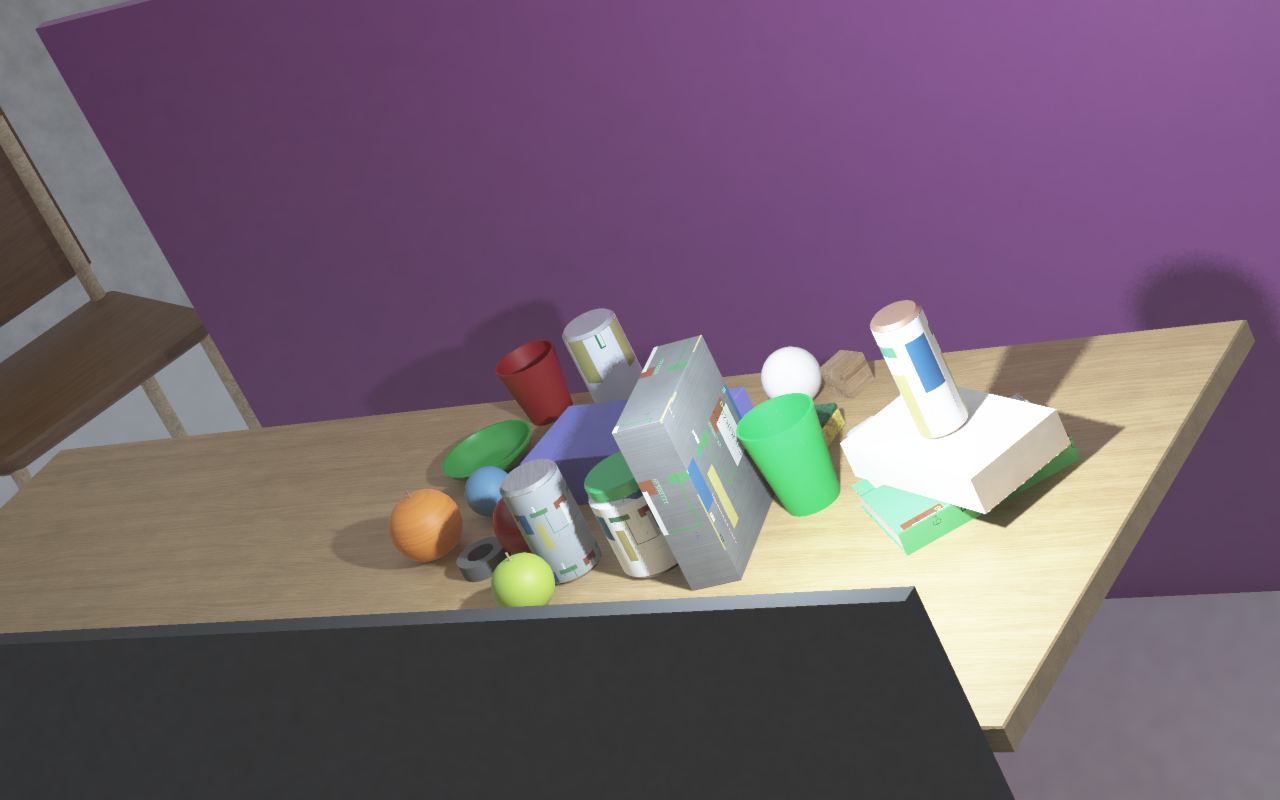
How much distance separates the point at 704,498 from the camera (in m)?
2.879

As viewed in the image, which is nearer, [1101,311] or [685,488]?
[685,488]

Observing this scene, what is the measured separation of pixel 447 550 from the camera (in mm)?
3226

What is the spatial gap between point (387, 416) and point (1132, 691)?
98.4cm

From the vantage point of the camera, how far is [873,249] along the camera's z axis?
140.89 inches

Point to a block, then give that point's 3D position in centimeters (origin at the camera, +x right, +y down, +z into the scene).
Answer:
(846,374), at (22.3, -2.8, 313.7)

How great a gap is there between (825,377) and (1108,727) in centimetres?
64.8

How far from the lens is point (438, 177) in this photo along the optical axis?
3873 millimetres

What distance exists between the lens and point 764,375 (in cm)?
316.4

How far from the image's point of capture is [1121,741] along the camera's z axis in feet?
11.355

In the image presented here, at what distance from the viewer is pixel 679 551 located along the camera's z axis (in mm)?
2913

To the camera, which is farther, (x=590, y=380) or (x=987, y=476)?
(x=590, y=380)

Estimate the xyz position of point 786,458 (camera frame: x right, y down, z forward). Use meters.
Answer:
(0.148, 0.059, 2.927)

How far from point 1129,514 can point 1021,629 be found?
175 mm

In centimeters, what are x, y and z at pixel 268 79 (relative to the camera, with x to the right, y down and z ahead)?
(-50.2, -43.3, 392.0)

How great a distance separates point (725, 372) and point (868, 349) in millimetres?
232

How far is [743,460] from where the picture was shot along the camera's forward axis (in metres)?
2.984

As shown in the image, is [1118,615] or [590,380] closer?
[590,380]
